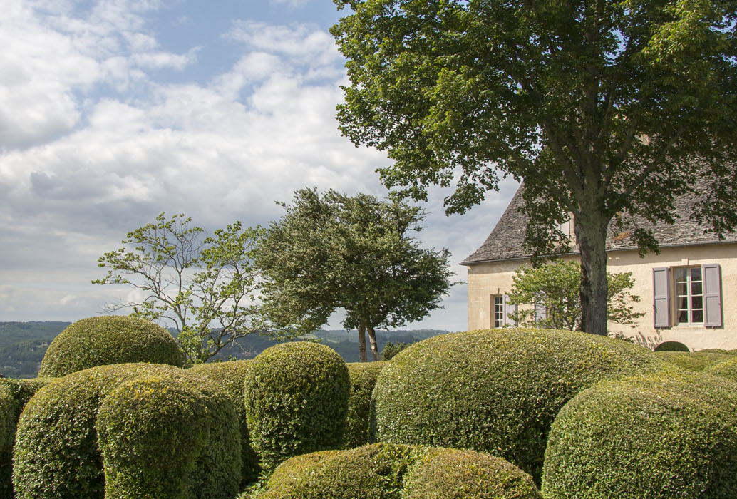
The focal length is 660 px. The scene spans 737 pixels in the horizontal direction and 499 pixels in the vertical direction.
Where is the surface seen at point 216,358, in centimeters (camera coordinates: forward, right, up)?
(2087, -488, -347)

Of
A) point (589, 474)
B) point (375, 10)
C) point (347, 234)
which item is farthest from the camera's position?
point (347, 234)

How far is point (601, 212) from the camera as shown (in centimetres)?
1497

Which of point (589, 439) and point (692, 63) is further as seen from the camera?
point (692, 63)

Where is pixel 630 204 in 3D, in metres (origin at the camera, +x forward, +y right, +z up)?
(15.63, 6.11, 1.07)

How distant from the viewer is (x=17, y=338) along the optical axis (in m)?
19.9

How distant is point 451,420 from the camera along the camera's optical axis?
6.05m

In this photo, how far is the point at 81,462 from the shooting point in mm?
5679

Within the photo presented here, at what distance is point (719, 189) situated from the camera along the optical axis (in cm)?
1642

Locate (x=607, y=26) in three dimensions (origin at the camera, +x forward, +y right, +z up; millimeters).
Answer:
(14049, 5070, 4743)

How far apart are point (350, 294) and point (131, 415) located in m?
21.5

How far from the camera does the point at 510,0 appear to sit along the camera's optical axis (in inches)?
535

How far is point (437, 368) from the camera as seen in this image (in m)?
6.32

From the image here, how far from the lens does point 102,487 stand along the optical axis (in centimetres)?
574

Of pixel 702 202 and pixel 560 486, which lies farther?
pixel 702 202

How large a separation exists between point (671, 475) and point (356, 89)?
1186cm

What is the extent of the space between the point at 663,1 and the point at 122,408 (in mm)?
12261

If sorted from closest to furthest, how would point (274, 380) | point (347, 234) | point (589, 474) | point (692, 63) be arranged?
point (589, 474)
point (274, 380)
point (692, 63)
point (347, 234)

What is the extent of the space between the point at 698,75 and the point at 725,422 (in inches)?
368

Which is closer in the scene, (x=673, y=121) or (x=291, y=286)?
(x=673, y=121)

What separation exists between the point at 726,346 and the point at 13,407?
68.9 feet

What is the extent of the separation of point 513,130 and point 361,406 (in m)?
8.81

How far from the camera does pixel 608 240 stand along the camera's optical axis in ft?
80.5
